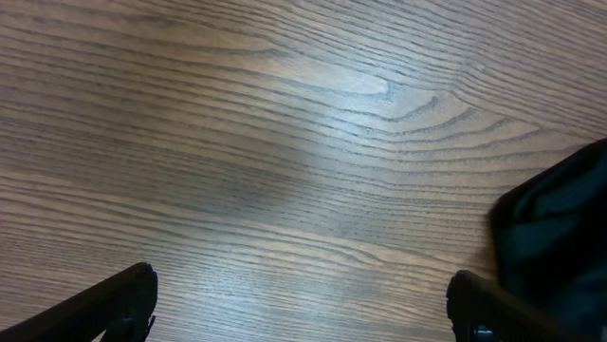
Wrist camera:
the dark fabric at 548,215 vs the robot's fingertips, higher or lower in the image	higher
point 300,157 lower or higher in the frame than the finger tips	higher
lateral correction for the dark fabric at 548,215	right
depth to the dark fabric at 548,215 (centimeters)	25
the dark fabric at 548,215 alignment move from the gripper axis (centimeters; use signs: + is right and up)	(20, -7)
